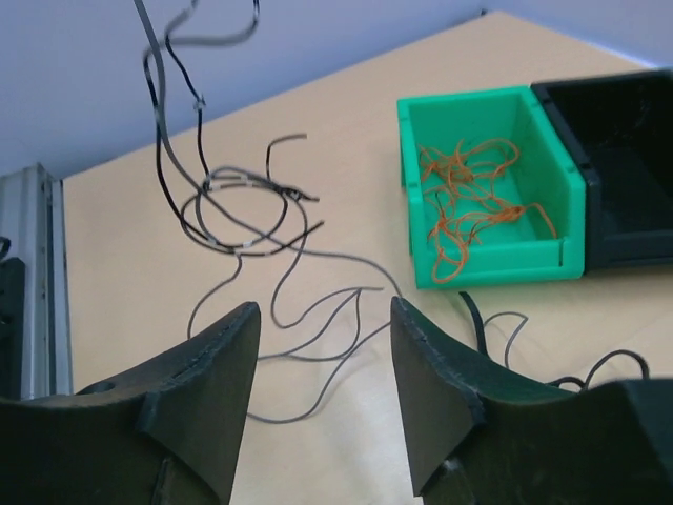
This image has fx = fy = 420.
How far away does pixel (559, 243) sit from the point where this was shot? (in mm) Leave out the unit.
294
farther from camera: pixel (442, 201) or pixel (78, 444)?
pixel (442, 201)
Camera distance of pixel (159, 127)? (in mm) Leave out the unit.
562
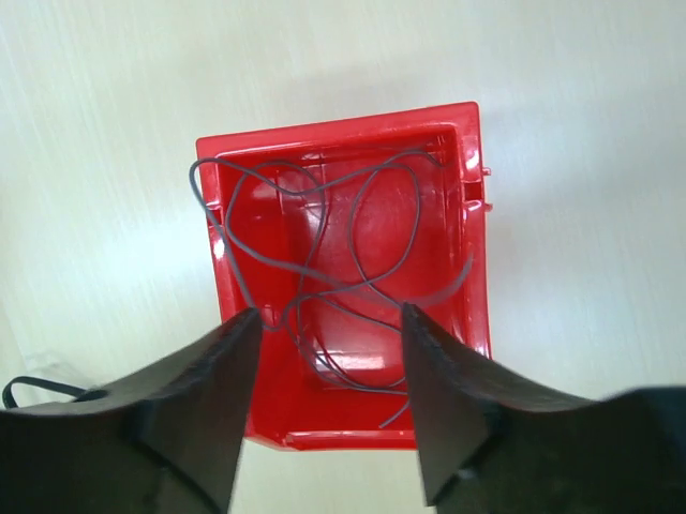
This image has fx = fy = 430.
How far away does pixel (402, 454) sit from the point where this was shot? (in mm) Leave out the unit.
278
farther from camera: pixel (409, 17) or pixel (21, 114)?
pixel (21, 114)
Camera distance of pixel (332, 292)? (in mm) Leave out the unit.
263
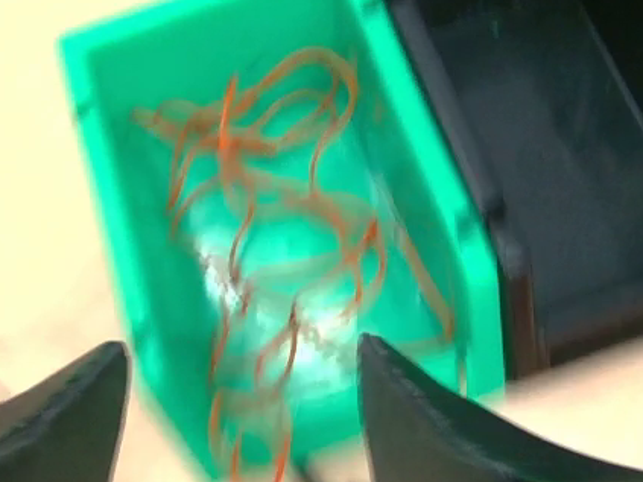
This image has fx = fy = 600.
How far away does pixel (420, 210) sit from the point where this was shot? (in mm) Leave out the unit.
226
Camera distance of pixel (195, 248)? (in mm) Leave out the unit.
274
